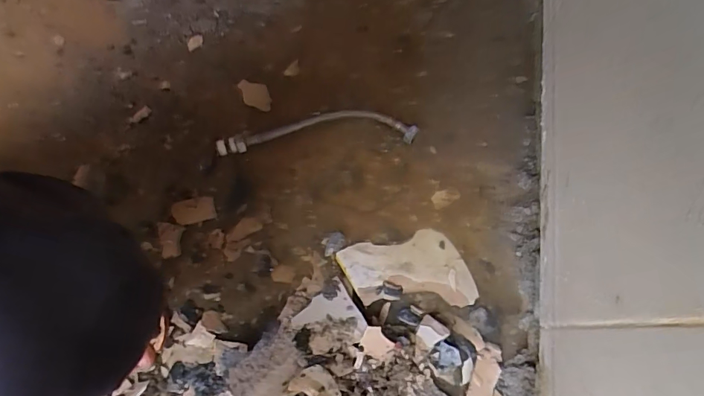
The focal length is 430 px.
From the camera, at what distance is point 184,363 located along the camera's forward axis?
458 mm

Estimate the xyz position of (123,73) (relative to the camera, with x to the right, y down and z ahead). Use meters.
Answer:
(-0.286, -0.156, 0.541)

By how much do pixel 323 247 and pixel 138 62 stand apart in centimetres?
33.4

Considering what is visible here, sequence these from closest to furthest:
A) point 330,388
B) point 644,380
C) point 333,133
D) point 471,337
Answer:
point 644,380
point 330,388
point 471,337
point 333,133

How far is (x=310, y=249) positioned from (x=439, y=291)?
152 mm

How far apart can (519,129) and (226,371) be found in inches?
16.79

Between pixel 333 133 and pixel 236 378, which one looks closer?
pixel 236 378

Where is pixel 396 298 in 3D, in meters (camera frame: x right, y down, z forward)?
(0.049, 0.111, 0.475)

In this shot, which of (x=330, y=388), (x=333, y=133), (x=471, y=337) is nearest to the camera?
(x=330, y=388)

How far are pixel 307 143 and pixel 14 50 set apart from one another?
40.0cm

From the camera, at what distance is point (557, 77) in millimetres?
451

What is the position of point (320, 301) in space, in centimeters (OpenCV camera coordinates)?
(-3.4, 11.1, 46.3)

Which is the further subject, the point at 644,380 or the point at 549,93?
the point at 549,93

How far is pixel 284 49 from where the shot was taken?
55.2cm

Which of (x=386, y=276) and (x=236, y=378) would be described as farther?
(x=386, y=276)

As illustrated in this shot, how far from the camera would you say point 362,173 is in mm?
522

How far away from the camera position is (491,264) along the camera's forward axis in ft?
1.60

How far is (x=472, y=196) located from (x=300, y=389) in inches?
11.25

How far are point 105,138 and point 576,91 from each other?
534 millimetres

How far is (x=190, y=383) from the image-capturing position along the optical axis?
0.45 m

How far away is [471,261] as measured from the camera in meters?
0.50

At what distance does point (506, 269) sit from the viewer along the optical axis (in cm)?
48.2

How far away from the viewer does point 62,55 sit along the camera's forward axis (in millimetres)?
554
